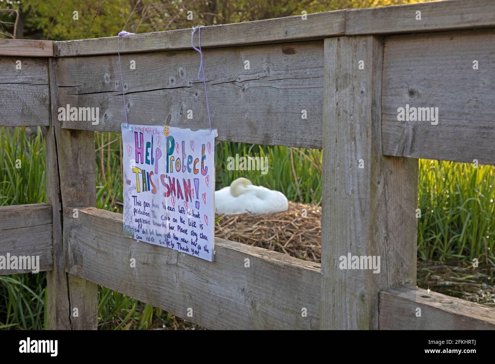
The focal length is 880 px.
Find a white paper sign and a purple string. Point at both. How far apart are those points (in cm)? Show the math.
White paper sign: at (170, 187), depth ~ 294.4 cm
Purple string: at (201, 67), depth ~ 280.1 cm
Gap in the image plane ~ 40.2 cm
Depth gap = 294.4 - 280.1 = 14.3 cm
Straight-line distance = sqrt(gap in the image plane**2 + depth gap**2) = sqrt(40.2**2 + 14.3**2) = 42.7 cm
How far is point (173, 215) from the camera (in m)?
2.954
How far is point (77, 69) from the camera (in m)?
3.369
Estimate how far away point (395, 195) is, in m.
2.399
